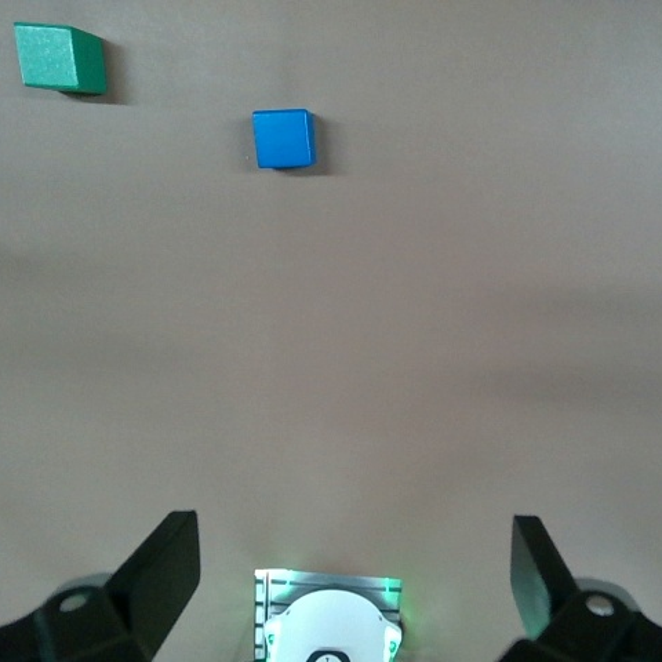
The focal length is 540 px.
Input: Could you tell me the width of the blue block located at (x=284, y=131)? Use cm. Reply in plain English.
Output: The real width of the blue block located at (x=284, y=131) is roughly 5.3 cm.
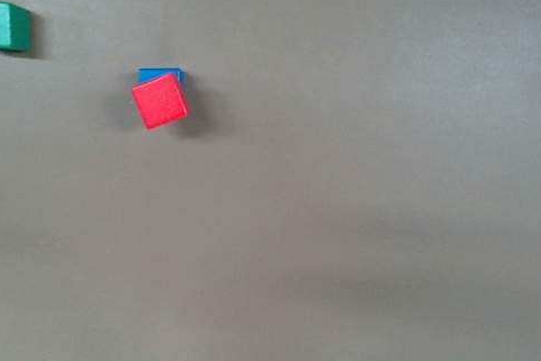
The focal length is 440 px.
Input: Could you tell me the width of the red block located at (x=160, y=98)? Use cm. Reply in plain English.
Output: The real width of the red block located at (x=160, y=98) is roughly 5.1 cm.
